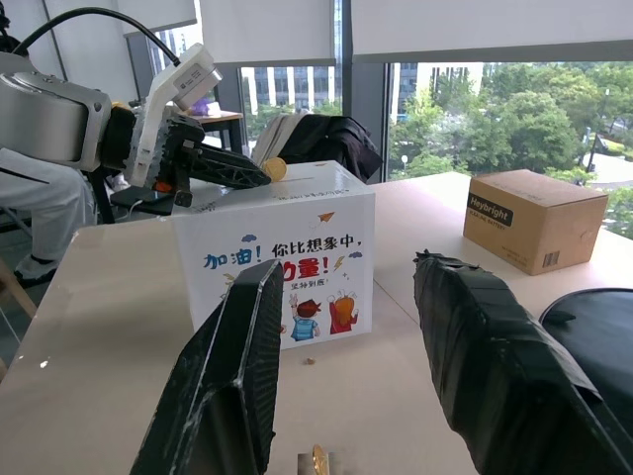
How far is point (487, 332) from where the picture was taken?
0.066 meters

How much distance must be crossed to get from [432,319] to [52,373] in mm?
380

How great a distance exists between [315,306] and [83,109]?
237 mm

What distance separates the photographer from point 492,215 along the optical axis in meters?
0.502

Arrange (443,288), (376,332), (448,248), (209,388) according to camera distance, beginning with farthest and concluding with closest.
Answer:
(448,248) → (376,332) → (443,288) → (209,388)

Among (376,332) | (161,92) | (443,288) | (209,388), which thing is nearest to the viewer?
(209,388)

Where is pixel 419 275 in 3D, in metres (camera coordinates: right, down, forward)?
(0.029, 0.009, 0.102)

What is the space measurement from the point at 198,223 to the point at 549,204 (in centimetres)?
37.8

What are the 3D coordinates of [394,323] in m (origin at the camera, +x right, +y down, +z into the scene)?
(0.084, 0.083, 0.388)

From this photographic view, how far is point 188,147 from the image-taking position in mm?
296

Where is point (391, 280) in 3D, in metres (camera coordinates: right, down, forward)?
(0.096, 0.049, 0.463)

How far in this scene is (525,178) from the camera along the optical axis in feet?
1.653

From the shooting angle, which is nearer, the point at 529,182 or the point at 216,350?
the point at 216,350

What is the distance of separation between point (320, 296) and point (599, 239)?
428 millimetres

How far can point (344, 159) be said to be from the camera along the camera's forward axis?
3.612ft

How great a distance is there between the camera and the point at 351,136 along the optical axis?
3.710 ft

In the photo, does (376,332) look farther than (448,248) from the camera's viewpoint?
No

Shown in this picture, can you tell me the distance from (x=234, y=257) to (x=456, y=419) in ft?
0.812

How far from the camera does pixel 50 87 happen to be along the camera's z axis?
269mm

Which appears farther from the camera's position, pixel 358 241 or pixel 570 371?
pixel 358 241

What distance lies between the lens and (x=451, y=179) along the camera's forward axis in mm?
789

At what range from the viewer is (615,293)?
1.287ft

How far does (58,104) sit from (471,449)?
30.7cm
